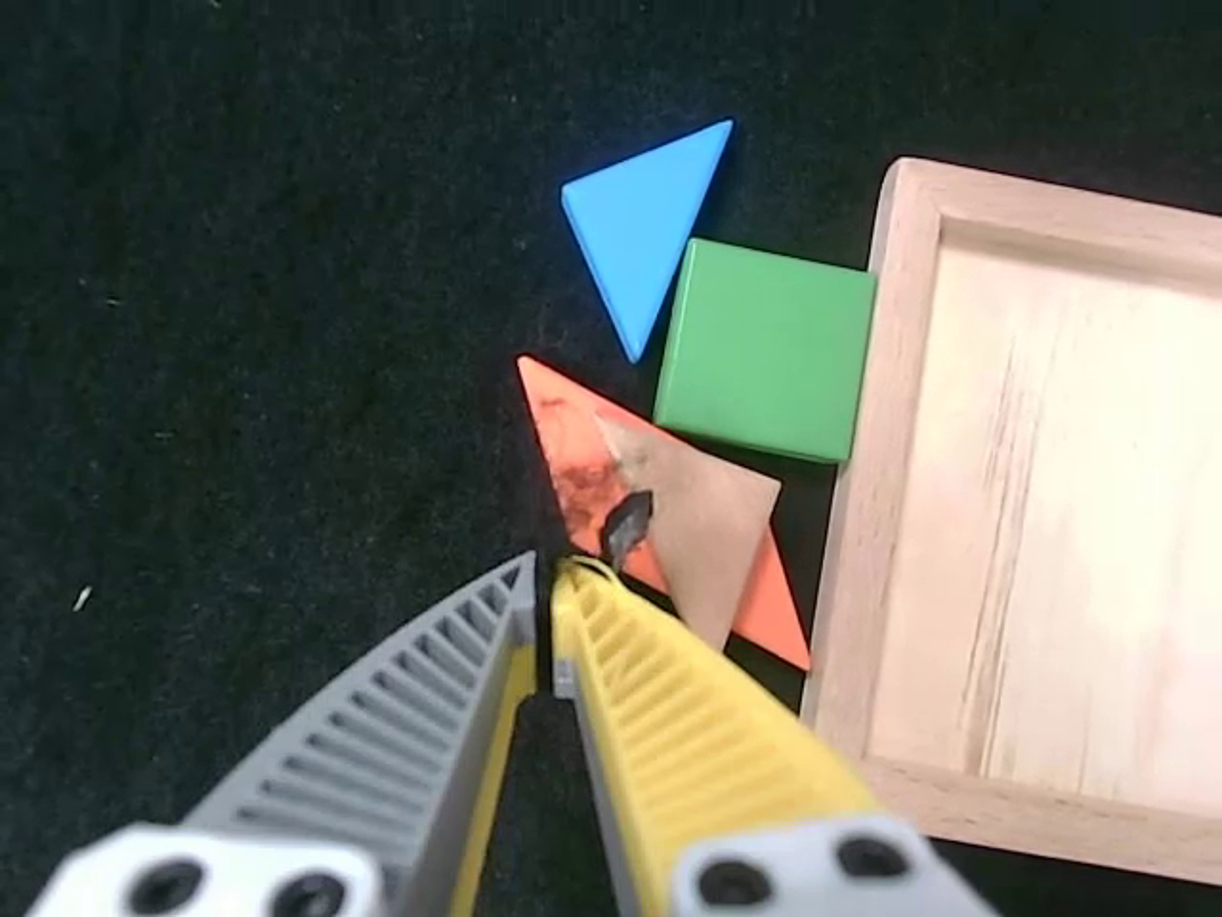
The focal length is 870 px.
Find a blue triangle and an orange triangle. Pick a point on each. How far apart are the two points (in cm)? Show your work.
Blue triangle: pixel (640, 213), depth ≈ 15.8 cm
Orange triangle: pixel (659, 526), depth ≈ 14.4 cm
Offset in the image plane ≈ 5.6 cm
Depth offset = 15.8 - 14.4 = 1.4 cm
Straight-line distance = √(offset in the image plane² + depth offset²) = √(5.6² + 1.4²) = 5.8 cm
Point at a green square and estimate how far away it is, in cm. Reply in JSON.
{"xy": [764, 348], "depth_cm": 15.4}
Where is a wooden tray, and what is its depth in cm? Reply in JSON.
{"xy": [860, 480], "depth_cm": 15.5}
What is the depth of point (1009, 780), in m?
0.152
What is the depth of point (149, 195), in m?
0.158
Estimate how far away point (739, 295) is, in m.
0.154
